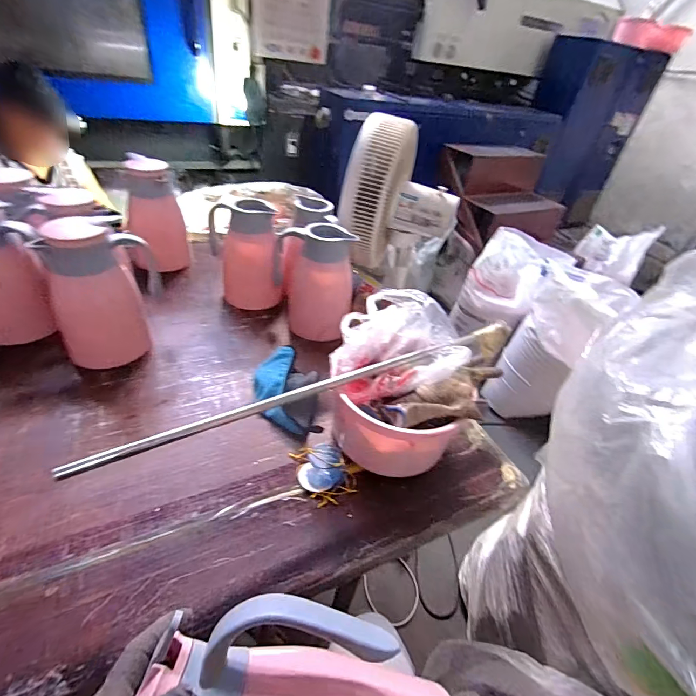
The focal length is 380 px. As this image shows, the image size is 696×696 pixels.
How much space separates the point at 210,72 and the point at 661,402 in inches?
80.06

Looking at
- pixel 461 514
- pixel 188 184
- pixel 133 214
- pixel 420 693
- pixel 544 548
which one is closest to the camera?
pixel 420 693

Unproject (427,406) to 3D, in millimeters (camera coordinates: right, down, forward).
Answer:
(115, 84, 554)

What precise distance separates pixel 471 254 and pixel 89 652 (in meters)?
2.254

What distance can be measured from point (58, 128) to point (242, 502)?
1.579 m

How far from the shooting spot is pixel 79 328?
0.669 meters

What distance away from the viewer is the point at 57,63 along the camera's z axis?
166.3 centimetres

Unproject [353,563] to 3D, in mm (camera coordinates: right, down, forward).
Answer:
(7, 286, 506)

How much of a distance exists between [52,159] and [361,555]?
1.715 m

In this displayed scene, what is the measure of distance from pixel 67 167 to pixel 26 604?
160.5cm

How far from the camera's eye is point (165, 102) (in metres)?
1.717

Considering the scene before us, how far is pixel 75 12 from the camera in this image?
1533 millimetres

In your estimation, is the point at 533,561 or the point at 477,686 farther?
the point at 533,561

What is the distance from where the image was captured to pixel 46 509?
50.2cm

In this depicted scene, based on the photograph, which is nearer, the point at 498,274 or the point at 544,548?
the point at 544,548

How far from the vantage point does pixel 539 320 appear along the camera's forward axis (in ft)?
5.270

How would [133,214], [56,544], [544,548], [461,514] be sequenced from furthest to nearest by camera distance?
[133,214] → [544,548] → [461,514] → [56,544]

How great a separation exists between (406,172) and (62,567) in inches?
38.67

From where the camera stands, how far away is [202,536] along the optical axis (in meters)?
0.502

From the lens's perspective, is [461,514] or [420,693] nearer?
[420,693]

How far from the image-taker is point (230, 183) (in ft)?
7.187

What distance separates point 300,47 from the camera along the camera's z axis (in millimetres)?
1841

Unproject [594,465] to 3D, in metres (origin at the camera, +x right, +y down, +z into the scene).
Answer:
(0.321, 0.153, 0.497)
